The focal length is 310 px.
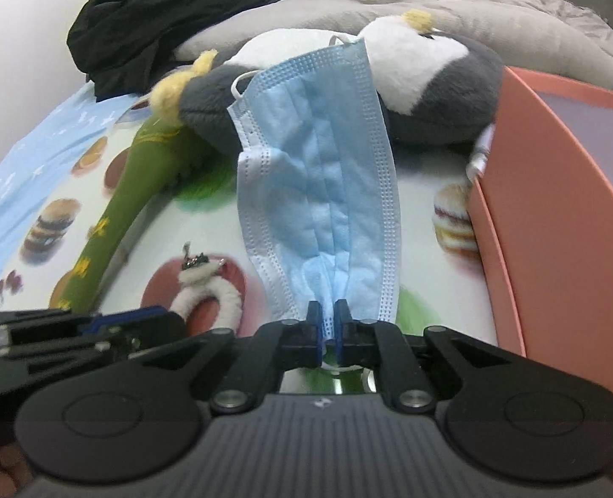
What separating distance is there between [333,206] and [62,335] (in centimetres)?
16.8

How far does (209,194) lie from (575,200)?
10.54 inches

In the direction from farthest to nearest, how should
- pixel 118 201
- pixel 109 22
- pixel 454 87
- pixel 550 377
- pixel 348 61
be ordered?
pixel 109 22
pixel 118 201
pixel 454 87
pixel 348 61
pixel 550 377

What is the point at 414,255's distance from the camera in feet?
0.69

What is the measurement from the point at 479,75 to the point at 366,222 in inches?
6.55

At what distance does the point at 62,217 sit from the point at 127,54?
1.300ft

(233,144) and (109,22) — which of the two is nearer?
(233,144)

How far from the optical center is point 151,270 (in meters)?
0.23

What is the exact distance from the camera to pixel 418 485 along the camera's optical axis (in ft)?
0.11

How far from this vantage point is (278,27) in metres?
0.43

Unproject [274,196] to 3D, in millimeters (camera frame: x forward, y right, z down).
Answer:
(147, -15, -25)

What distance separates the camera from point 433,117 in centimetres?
21.6

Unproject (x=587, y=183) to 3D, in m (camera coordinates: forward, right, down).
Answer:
(0.080, 0.104, -0.023)

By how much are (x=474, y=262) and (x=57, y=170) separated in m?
0.55

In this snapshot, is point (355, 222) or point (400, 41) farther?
point (400, 41)

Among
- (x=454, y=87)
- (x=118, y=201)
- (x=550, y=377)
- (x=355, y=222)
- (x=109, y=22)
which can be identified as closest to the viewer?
(x=550, y=377)

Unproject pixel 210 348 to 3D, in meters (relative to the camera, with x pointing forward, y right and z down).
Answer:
(0.078, -0.026, 0.027)

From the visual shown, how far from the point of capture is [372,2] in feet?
1.66

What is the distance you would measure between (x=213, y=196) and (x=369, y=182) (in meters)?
0.17

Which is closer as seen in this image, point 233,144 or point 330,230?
point 330,230

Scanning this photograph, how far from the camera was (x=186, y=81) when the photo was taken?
223 mm

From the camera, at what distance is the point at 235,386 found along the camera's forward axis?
2.45 inches

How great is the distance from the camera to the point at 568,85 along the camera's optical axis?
126 millimetres
